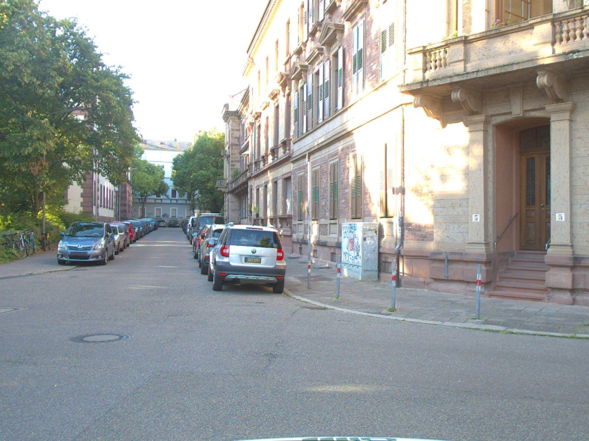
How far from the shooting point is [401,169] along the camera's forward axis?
50.6 ft

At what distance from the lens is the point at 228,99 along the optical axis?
6619cm

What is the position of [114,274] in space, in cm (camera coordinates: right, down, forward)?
(-580, 166, 1940)

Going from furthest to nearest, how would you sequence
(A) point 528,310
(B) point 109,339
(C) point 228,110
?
(C) point 228,110
(A) point 528,310
(B) point 109,339

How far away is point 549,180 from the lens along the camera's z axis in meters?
14.0

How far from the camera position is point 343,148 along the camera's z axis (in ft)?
69.1

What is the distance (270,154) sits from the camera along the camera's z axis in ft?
119

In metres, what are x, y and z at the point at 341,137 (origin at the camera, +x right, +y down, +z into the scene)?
(1.68, -2.81, 20.95)

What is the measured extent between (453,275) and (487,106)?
3884 mm

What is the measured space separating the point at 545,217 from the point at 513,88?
3202 mm

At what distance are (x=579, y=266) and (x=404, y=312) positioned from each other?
12.7ft

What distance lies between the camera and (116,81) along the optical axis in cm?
3152

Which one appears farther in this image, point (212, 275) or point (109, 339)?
point (212, 275)

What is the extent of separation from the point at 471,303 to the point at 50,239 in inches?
998

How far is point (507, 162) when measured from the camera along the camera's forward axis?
14.2m

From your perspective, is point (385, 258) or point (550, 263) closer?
point (550, 263)

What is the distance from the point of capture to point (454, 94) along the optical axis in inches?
517

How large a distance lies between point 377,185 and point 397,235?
7.04ft

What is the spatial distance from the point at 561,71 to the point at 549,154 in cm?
261

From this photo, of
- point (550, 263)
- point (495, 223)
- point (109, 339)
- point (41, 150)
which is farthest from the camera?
point (41, 150)

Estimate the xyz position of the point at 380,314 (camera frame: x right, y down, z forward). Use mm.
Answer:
(1673, 1745, 11484)

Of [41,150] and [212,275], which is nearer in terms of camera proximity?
[212,275]

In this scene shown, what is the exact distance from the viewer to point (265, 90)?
123 feet
